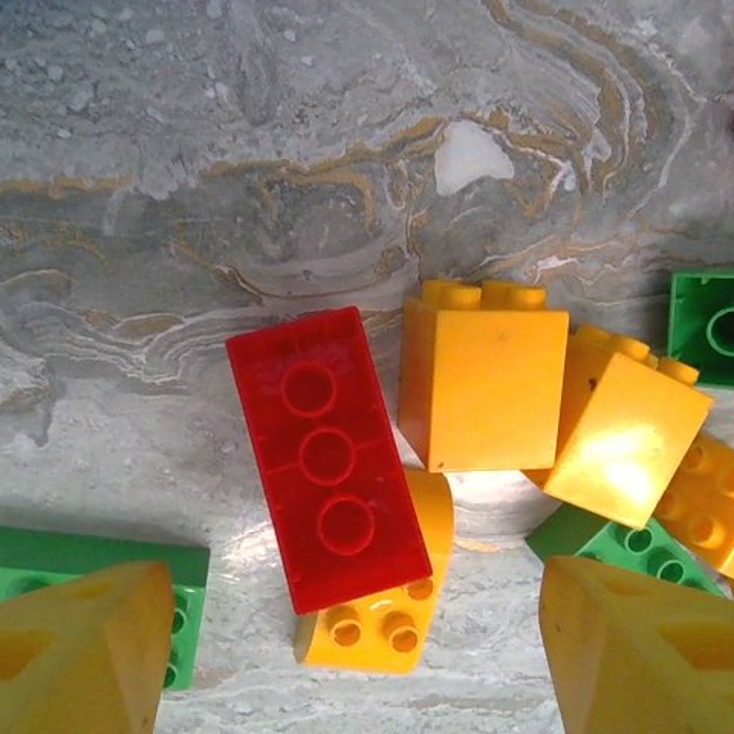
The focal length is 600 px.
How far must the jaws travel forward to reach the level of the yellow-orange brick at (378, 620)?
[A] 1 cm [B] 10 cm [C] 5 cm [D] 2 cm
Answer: C
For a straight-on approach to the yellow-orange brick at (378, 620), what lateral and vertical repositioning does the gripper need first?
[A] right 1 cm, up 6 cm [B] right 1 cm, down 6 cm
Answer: B
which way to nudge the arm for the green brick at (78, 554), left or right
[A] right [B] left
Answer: B
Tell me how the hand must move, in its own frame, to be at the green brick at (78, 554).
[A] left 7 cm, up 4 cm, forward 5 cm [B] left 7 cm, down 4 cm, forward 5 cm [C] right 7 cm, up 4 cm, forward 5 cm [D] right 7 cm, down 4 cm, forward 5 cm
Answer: B
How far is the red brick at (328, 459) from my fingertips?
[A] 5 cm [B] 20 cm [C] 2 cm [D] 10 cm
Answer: A
